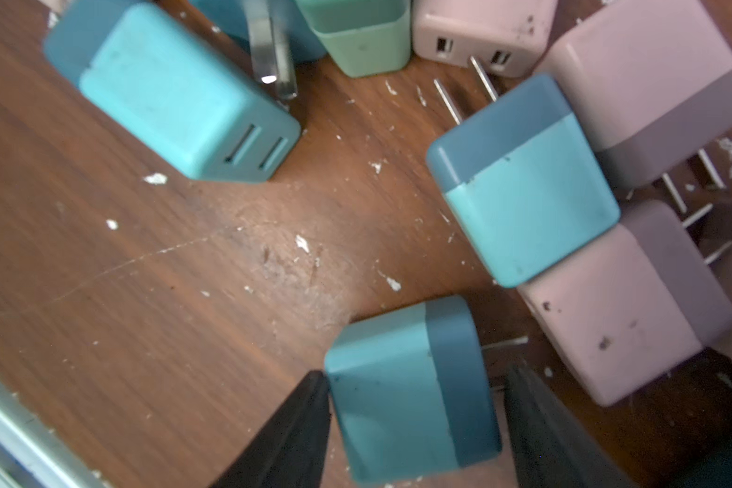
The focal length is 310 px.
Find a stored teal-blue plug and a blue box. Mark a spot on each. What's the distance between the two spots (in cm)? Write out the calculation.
Stored teal-blue plug: at (139, 66), depth ≈ 8.0 cm
Blue box: at (404, 362), depth ≈ 9.0 cm
Offset across the image ≈ 10.1 cm
Depth offset = 9.0 − 8.0 = 1.0 cm
Straight-line distance = √(offset across the image² + depth offset²) = √(10.1² + 1.0²) = 10.1 cm
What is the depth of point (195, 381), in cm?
12.0
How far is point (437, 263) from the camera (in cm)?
12.0
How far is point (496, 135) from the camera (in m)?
0.094
